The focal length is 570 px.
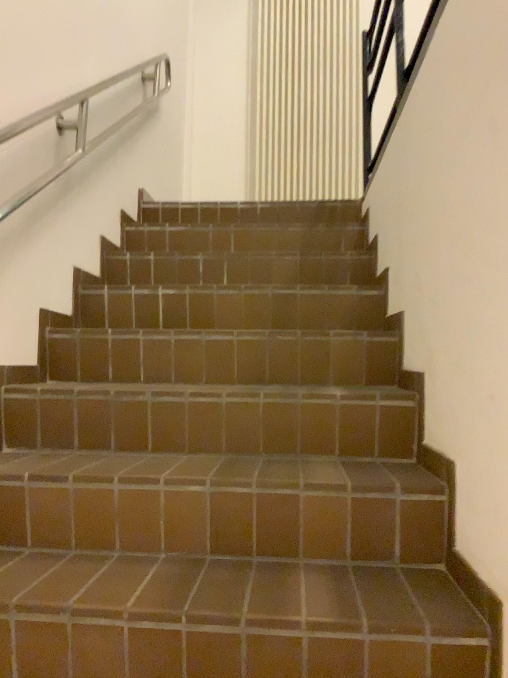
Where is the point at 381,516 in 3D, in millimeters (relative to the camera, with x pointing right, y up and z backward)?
(280, -404, -1238)

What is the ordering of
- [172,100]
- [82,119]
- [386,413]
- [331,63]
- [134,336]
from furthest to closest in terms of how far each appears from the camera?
[331,63], [172,100], [82,119], [134,336], [386,413]

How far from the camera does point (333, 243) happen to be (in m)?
2.45

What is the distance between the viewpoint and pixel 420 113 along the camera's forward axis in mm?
1679

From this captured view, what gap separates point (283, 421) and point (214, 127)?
10.6 feet

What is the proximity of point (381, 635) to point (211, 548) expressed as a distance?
45 centimetres

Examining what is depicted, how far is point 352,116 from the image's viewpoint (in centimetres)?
396

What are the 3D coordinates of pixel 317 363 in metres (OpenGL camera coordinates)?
(0.21, -0.10, -1.83)

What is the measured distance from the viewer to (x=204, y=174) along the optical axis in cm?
418

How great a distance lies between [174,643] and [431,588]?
0.51 meters

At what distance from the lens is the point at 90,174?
2.22 metres

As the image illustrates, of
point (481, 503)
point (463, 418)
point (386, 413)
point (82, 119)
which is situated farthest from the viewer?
point (82, 119)

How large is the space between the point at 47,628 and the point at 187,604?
0.25m

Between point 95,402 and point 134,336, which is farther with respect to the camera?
point 134,336

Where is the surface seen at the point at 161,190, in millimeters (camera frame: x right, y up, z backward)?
(-535, 823, -3312)

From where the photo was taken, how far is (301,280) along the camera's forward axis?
2.14 m

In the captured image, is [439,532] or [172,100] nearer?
[439,532]

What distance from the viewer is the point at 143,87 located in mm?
2902

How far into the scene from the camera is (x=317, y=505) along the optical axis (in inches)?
49.0

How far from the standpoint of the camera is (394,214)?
208cm

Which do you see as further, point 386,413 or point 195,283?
point 195,283

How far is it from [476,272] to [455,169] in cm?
35

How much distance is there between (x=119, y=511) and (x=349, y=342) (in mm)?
882
